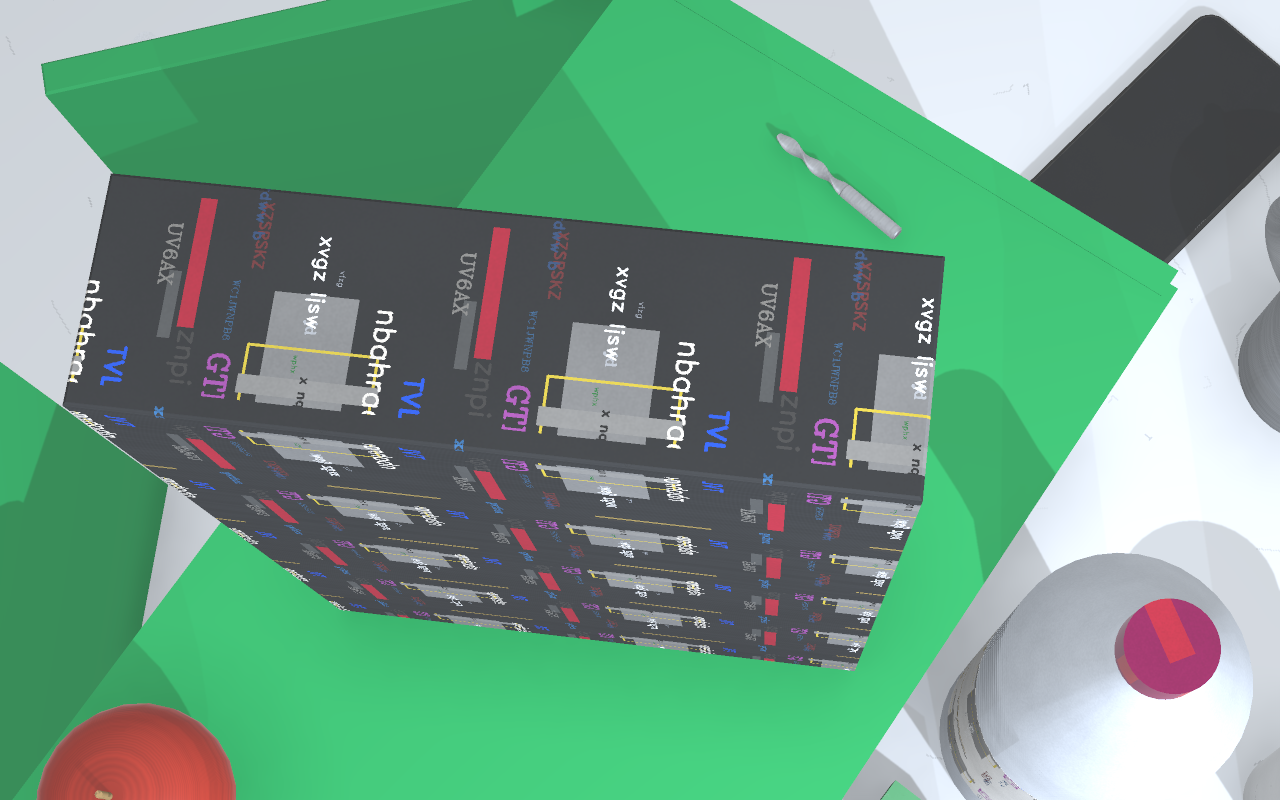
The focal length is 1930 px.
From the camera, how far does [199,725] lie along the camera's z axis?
2.158 feet

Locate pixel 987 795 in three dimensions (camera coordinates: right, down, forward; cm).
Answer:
(15.0, 17.0, 83.0)

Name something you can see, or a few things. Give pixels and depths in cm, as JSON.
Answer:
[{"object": "phone", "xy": [1175, 140], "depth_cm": 96.5}, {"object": "box", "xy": [523, 410], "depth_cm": 41.2}]

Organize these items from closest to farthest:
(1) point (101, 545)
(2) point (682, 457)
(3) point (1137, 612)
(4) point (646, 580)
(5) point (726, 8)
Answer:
(2) point (682, 457)
(4) point (646, 580)
(3) point (1137, 612)
(5) point (726, 8)
(1) point (101, 545)

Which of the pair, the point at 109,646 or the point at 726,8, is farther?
the point at 109,646

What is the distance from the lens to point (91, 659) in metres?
0.873

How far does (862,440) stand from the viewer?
40.6cm

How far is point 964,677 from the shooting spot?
82.5 centimetres

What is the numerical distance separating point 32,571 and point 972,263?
401mm

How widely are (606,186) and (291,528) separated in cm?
24.5

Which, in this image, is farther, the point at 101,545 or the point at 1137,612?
the point at 101,545

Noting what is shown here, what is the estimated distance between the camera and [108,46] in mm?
1022

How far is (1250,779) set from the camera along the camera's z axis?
0.879 meters

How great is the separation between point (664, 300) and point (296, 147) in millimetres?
475

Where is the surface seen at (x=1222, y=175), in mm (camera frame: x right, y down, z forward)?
(290, -112, 959)

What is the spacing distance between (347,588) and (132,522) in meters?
0.302

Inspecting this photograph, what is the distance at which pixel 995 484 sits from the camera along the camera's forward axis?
0.698 m

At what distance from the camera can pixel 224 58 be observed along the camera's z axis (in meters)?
0.764
